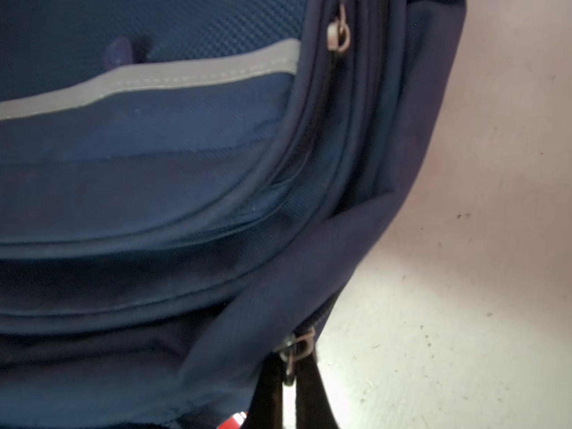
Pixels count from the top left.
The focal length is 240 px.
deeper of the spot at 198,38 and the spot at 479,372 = the spot at 479,372
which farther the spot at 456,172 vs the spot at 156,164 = the spot at 456,172
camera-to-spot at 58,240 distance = 3 inches
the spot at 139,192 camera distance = 3 inches
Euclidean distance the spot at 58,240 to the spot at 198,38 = 3 inches
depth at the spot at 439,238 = 6 inches
